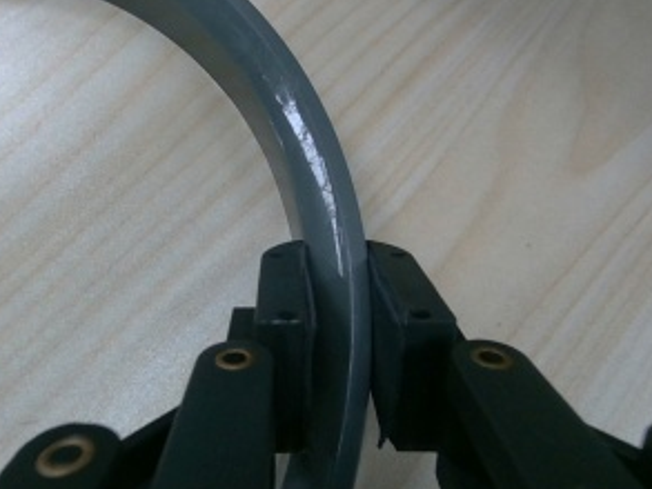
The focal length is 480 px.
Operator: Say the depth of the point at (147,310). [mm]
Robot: 112
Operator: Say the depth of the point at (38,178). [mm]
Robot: 121
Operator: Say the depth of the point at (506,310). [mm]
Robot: 119
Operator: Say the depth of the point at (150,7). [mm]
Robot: 136
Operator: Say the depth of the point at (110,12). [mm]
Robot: 143
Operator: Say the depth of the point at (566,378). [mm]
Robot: 114
